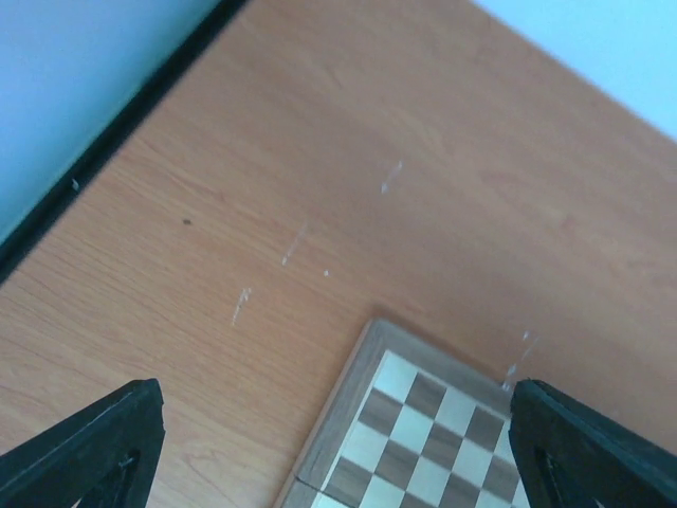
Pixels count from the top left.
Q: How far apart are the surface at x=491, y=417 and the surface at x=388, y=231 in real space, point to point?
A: 19.2 centimeters.
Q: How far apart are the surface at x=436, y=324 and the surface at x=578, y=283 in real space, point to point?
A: 17.5 centimeters.
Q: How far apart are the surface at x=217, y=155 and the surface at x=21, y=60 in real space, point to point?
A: 15.4 centimeters.
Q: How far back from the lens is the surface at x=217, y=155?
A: 38.5 centimeters.
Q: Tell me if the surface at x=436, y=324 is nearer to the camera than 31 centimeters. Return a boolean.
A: False
